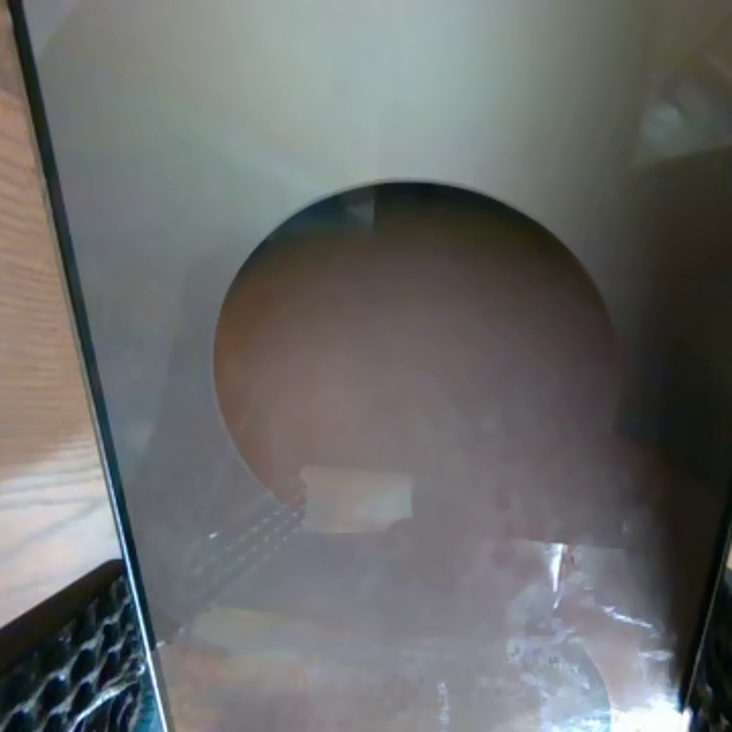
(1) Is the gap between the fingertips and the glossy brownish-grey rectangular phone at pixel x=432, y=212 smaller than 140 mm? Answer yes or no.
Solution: yes
